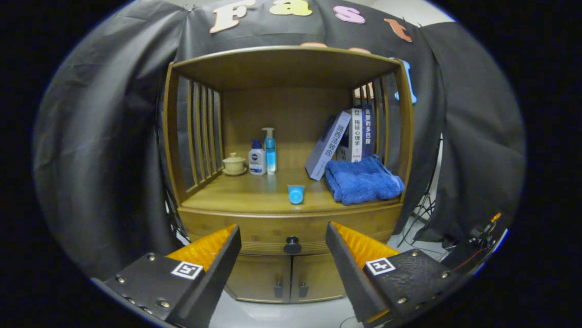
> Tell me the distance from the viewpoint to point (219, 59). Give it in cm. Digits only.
28.2
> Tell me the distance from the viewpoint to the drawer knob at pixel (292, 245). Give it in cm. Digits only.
32.0
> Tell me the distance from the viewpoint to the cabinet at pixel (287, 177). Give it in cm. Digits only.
56.7
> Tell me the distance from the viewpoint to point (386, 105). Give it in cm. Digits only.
39.7
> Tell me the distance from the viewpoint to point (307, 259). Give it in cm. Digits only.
35.8
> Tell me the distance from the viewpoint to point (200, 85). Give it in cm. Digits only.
41.4
